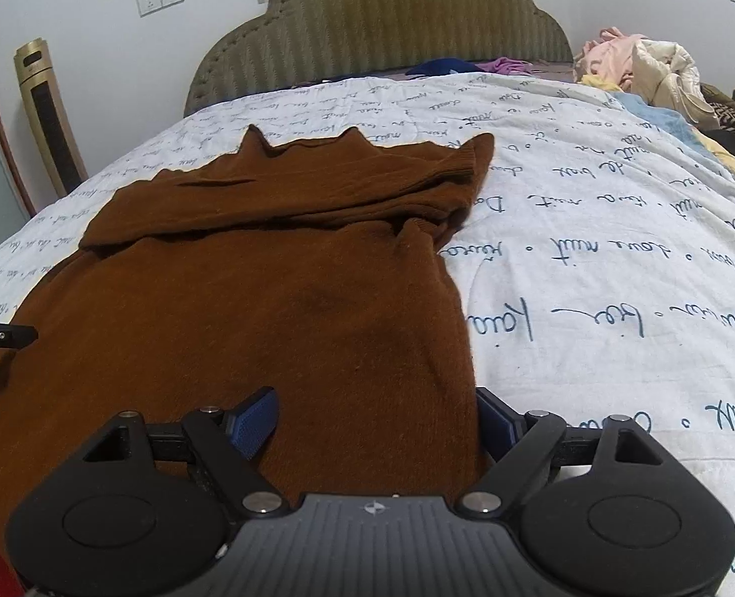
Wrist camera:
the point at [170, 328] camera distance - 19 centimetres.
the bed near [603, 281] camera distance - 19 centimetres.
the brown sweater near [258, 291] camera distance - 21 centimetres.
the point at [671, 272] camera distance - 18 centimetres.
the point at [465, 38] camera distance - 142 centimetres.
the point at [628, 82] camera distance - 69 centimetres.
